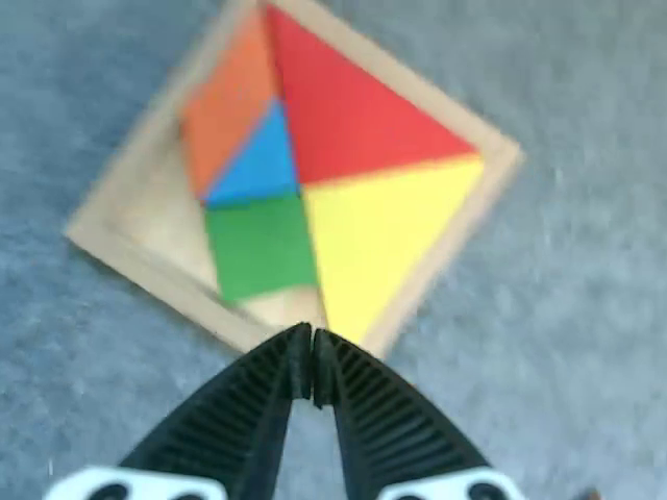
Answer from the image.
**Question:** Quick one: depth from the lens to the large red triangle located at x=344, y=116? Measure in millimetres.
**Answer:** Approximately 170mm

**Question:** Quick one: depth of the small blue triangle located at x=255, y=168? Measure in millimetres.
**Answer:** Approximately 169mm

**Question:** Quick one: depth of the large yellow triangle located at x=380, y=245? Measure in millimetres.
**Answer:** Approximately 173mm

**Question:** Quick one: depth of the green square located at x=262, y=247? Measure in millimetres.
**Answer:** Approximately 170mm

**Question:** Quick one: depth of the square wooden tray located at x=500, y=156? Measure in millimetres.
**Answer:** Approximately 175mm

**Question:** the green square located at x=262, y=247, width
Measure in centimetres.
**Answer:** Approximately 3.5cm

